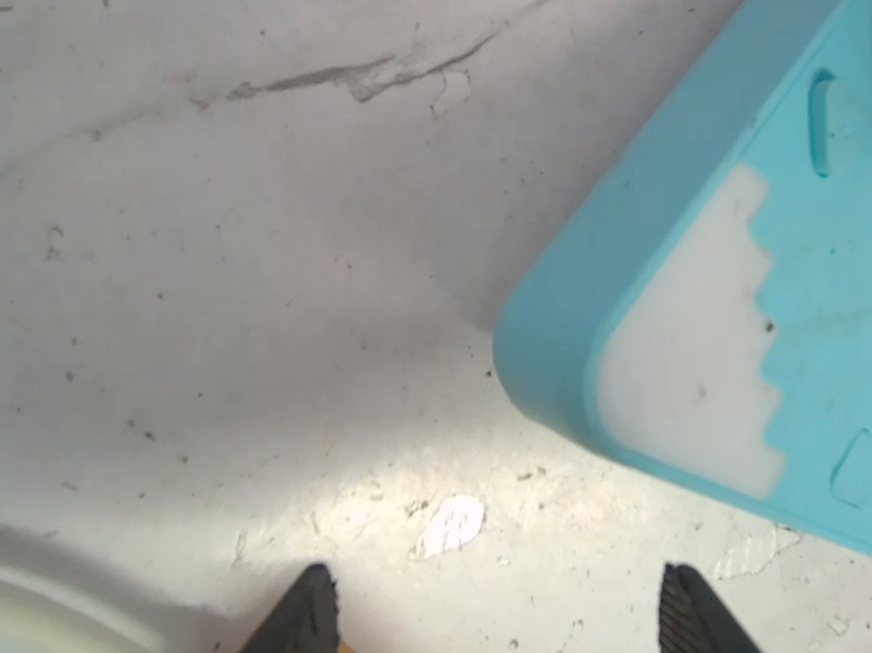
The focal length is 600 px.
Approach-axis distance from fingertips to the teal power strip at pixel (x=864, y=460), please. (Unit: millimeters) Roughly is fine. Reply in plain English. About 29 mm, forward only.
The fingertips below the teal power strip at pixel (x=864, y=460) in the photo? Yes.
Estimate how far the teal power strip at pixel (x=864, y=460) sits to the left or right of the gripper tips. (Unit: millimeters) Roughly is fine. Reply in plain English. About 73 mm right, I think.
